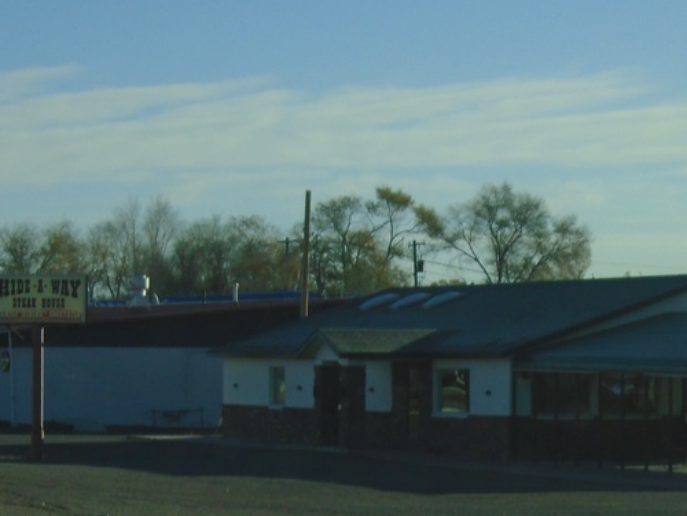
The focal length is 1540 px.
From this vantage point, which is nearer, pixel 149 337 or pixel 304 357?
pixel 304 357

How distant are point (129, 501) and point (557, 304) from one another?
20297mm

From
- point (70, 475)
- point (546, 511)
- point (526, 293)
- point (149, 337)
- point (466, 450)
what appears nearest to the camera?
point (546, 511)

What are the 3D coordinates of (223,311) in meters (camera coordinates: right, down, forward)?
(-4.50, 2.03, 58.28)

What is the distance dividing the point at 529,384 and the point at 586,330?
2196 millimetres

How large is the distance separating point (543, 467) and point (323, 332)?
849cm

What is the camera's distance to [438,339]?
42209 mm

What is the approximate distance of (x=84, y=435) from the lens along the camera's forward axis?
2033 inches

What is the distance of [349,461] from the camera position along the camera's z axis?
127 ft

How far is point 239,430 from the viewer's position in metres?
48.8

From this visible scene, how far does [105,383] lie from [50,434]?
15.7 ft

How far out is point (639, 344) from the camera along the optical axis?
37641mm

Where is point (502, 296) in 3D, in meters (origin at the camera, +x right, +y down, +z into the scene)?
(4.93, 1.19, 47.64)

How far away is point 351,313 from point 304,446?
8572mm

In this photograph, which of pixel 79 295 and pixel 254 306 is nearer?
pixel 79 295

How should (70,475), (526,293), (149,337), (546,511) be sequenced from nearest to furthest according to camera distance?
(546,511) → (70,475) → (526,293) → (149,337)

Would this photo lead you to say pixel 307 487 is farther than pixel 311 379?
No

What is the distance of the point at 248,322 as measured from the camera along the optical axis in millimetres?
58535

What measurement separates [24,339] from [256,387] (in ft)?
39.7

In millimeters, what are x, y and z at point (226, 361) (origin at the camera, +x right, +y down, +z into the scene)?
(-3779, 3336, 49929)

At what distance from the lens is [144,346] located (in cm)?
5702

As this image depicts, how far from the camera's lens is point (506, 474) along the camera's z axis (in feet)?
115

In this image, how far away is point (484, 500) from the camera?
28.3 meters
